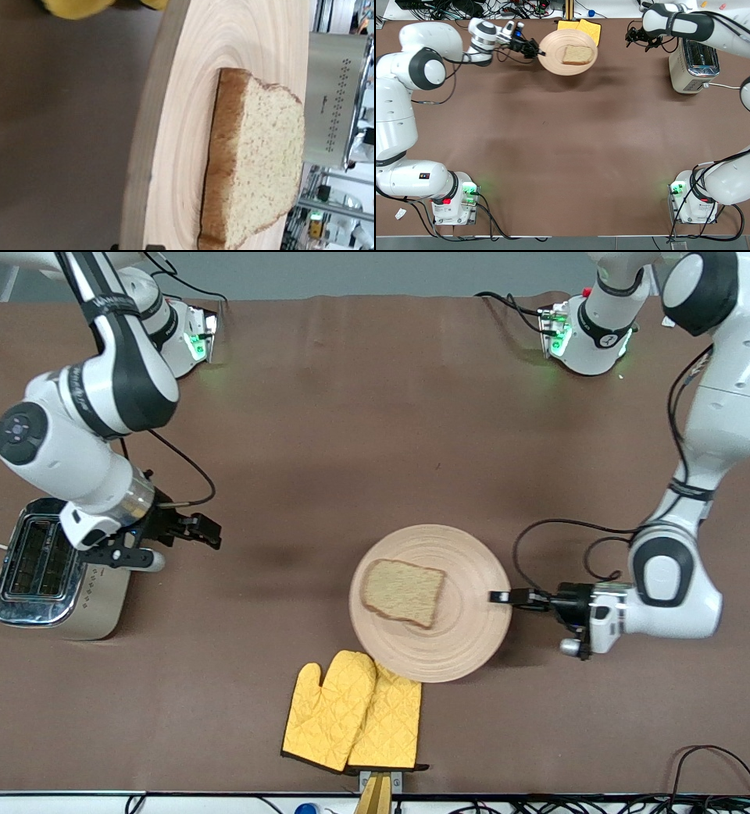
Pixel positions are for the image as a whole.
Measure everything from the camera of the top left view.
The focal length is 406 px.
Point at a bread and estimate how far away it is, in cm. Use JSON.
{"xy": [254, 163], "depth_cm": 26.8}
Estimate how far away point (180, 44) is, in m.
0.131
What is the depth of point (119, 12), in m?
0.295
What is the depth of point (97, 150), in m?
0.302
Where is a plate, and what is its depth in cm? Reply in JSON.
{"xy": [241, 32], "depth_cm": 25.8}
